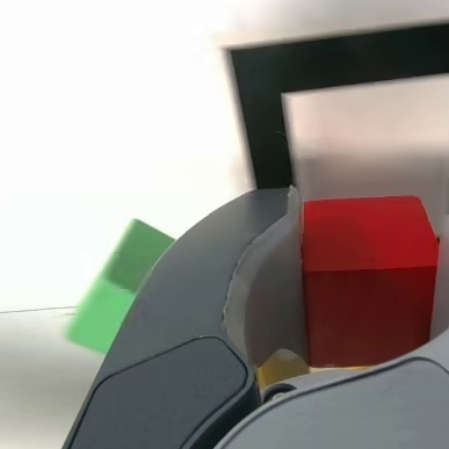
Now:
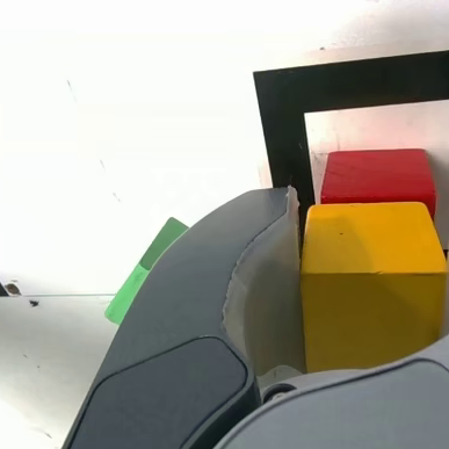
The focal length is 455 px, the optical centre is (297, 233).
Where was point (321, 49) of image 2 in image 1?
[298, 18]
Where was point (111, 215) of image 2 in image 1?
[61, 220]
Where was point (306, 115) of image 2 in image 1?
[285, 97]
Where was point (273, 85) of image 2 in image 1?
[244, 64]
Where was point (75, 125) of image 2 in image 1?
[9, 118]
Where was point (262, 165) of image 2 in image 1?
[235, 156]
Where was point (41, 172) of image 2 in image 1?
out of view
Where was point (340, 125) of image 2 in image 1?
[322, 109]
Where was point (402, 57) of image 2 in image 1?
[391, 28]
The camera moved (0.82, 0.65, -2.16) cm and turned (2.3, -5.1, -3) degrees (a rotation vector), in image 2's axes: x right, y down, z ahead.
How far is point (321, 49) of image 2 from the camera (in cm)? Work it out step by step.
In image 1: (298, 18)
Lens distortion: small
Corrected for the turn = (298, 18) rotated by (-2.3, 5.1, 3) degrees = (349, 40)
Disparity in x = 349 - 321 = 28 px
Pixels from centre = 349 - 297 = 52 px
Depth = (focal length * move right - pixels from centre * move ahead) / disparity = (455 * 0.82 - 52 * (-2.16)) / 28 = (373.1 - (-112.32)) / 28 = 485.42 / 28 = 17.3 cm
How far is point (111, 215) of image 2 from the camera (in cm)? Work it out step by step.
In image 1: (61, 220)
Lens distortion: small
Corrected for the turn = (61, 220) rotated by (-2.3, 5.1, 3) degrees = (111, 228)
Disparity in y = 228 - 215 = 13 px
Pixels from centre = 228 - 233 = -5 px
Depth = (focal length * move down - pixels from centre * move ahead) / disparity = (455 * 0.65 - (-5) * (-2.16)) / 13 = (295.75 - 10.8) / 13 = 284.95 / 13 = 21.9 cm
